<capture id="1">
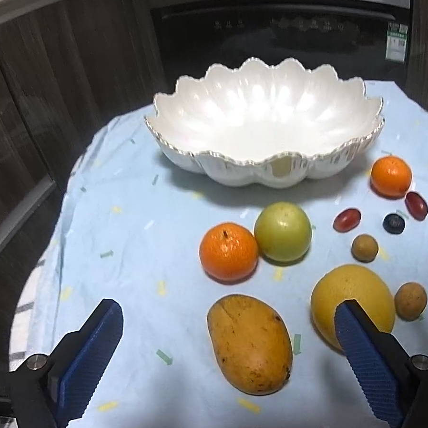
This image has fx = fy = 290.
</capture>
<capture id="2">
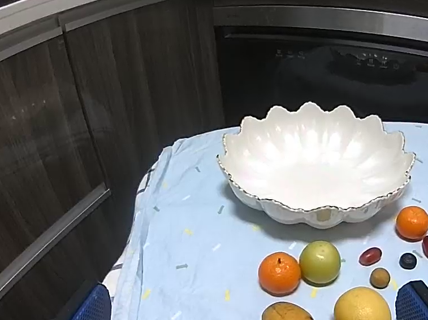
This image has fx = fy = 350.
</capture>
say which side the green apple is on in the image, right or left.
Right
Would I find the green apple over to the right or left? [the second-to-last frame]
Right
